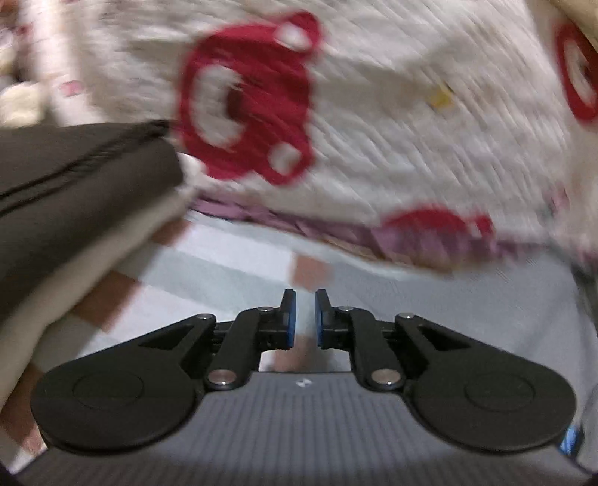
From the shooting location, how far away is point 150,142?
0.219 meters

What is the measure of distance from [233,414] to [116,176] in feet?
0.648

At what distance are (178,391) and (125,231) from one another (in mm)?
193

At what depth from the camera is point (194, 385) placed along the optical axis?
56 millimetres

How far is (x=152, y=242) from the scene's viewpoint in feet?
0.838

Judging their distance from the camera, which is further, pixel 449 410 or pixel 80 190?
pixel 80 190

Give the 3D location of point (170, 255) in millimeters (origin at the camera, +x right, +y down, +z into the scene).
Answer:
(-130, 22, 251)

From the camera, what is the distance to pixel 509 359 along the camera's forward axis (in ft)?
0.184

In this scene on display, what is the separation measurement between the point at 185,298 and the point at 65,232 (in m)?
0.115

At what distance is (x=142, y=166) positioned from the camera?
0.208 meters

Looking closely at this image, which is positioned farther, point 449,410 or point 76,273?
point 76,273

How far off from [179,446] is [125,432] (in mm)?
12

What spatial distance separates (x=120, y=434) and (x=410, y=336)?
8.4cm

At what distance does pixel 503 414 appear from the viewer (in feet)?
0.125

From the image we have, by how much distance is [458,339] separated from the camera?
0.075m

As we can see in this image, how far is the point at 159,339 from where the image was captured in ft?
0.257

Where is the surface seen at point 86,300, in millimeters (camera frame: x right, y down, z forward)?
(-178, 56, 170)

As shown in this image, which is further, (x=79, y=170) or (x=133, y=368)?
(x=79, y=170)

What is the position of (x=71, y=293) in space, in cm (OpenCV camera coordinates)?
(-16.6, 4.4, 14.3)

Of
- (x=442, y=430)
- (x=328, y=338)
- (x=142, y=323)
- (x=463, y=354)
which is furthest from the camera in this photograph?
(x=142, y=323)

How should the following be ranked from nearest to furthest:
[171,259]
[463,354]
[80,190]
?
[463,354]
[80,190]
[171,259]

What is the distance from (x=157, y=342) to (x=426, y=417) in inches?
3.18

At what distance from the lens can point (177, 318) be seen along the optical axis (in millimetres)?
193
